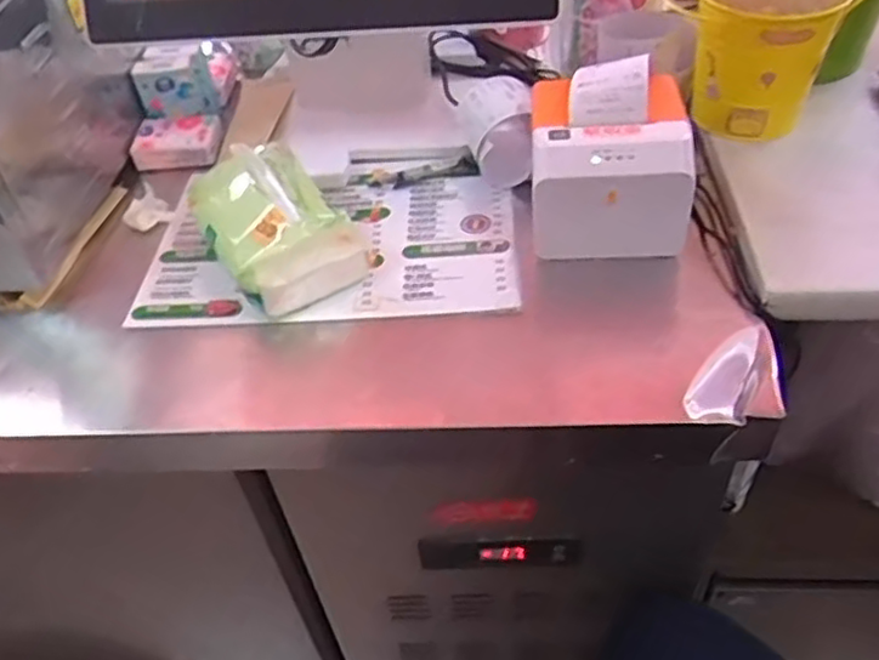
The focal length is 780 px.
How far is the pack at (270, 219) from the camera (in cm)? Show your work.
Endpoints: (229, 147), (353, 285)
Physical span ≈ 14.2 cm
Apparent span = √((353 − 229)² + (285 − 147)²) = 186 px
Depth = focal length × physical span / apparent span = 780 × 14.2 / 186 = 59.5 cm
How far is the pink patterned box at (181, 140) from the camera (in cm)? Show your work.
Endpoints: (131, 146), (222, 138)
Physical span ≈ 8.8 cm
Apparent span = √((222 − 131)² + (146 − 138)²) = 91 px
Depth = focal length × physical span / apparent span = 780 × 8.8 / 91 = 75.4 cm
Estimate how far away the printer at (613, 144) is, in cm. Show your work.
Endpoints: (617, 60), (617, 258)
Physical span ≈ 14.9 cm
Apparent span = 258 − 60 = 198 px
Depth = focal length × physical span / apparent span = 780 × 14.9 / 198 = 58.7 cm
